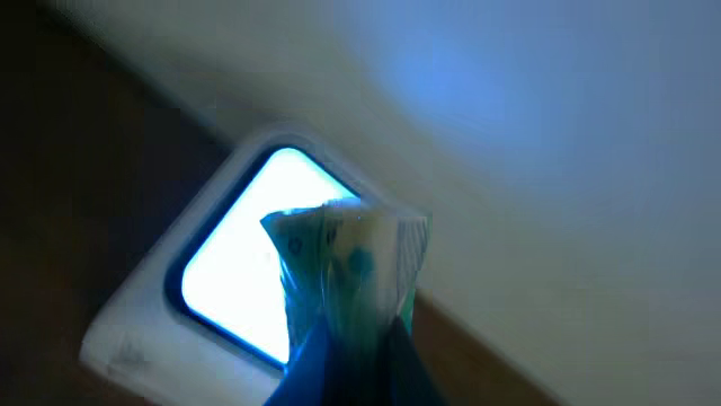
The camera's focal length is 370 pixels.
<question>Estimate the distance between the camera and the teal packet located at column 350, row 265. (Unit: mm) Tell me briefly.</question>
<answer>Around 82 millimeters.</answer>
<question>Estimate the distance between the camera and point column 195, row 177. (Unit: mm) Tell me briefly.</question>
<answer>Around 215 millimeters.</answer>
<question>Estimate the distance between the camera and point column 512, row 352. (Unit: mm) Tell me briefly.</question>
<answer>Around 318 millimeters.</answer>
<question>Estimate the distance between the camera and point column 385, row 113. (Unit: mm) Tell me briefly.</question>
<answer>Around 197 millimeters.</answer>
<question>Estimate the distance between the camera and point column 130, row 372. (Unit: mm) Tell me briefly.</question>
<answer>Around 162 millimeters.</answer>
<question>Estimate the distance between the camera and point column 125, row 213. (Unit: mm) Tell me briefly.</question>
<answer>Around 187 millimeters.</answer>
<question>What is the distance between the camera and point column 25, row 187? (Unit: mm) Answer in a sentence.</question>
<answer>The depth is 168 millimeters.</answer>
